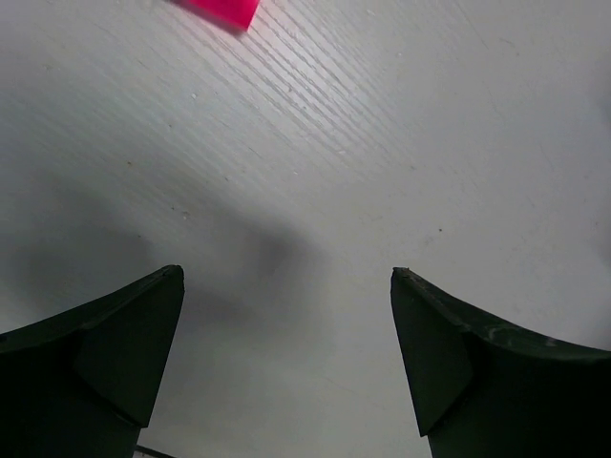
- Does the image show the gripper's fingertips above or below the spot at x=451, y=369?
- above
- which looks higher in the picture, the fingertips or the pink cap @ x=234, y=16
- the pink cap @ x=234, y=16
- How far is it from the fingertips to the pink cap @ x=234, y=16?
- around 0.107 m
